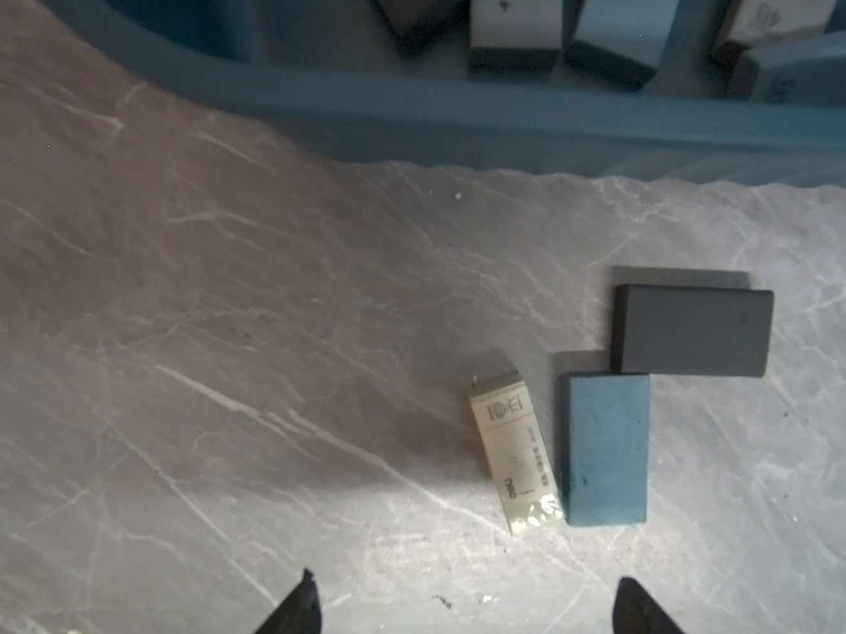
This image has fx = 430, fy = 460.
(1) Copying the photo's arrangement of the pale eraser at x=503, y=407 and the dark grey eraser at x=684, y=330 onto a shelf, which side would the pale eraser at x=503, y=407 occupy, left or right?
Solution: Left
(2) If the pale eraser at x=503, y=407 were pushed straight away from the dark grey eraser at x=684, y=330, which way would it move from the camera's view, left or right?
Solution: Left
(3) If you swept your gaze across the photo from one side edge to the other, which edge, right or left, should you start from to reach the blue eraser at x=604, y=398 as early as possible?
Solution: Right
